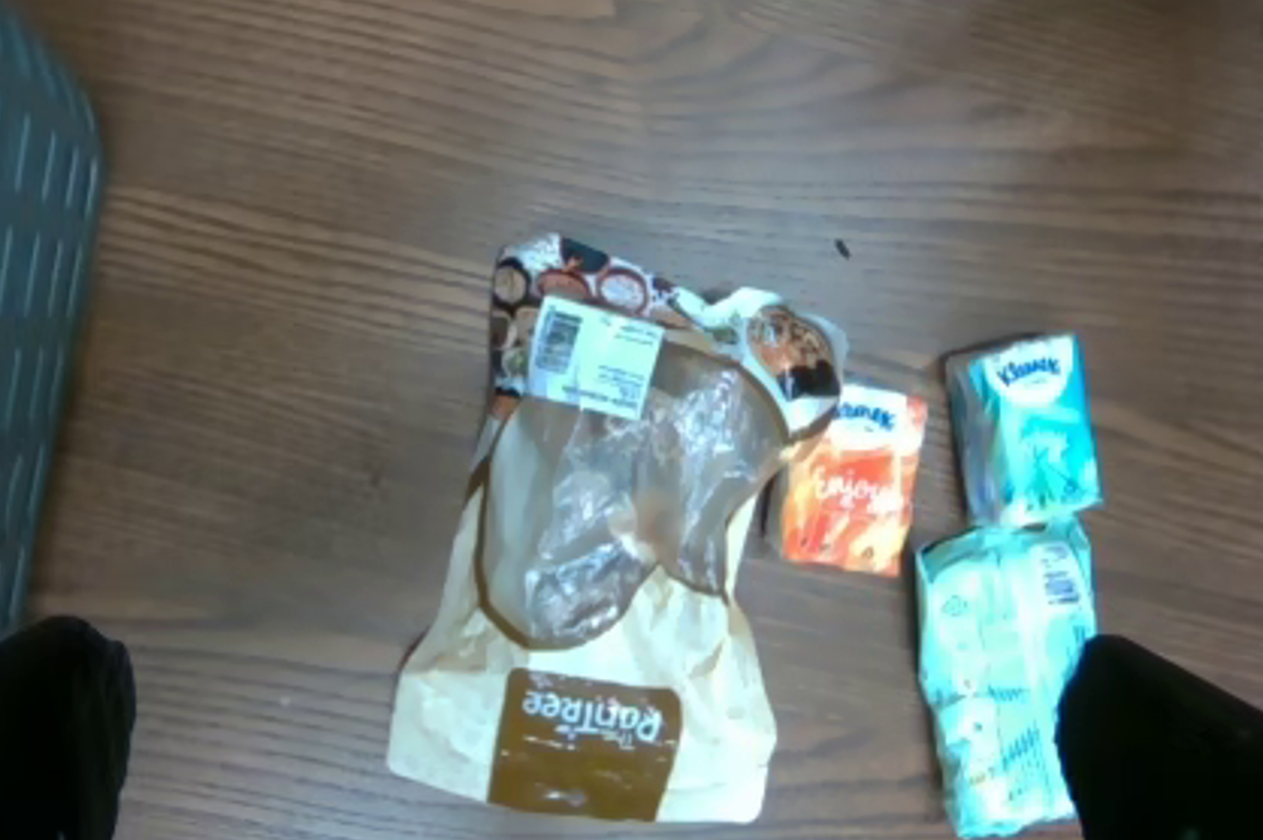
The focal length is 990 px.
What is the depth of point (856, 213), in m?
0.42
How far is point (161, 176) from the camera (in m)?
0.40
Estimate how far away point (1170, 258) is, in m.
0.44
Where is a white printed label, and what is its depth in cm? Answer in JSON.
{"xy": [593, 355], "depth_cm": 37.7}
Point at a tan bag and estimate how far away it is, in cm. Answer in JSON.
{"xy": [578, 693], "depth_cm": 37.5}
